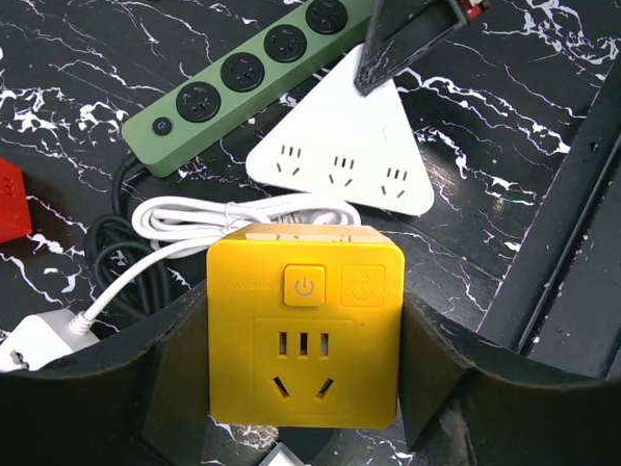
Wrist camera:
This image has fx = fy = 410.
Question: Identify whether the white triangle seen at column 345, row 145 is left or right of the gripper in the image.
Answer: Right.

Question: Please estimate the fingertips' distance from the yellow cube socket seen at column 306, row 295. (Unit: m)
Answer: 0.031 m.

Question: Approach-axis distance from fingertips to the white triangle seen at column 345, row 145, please. (Unit: m)
Answer: 0.173 m.

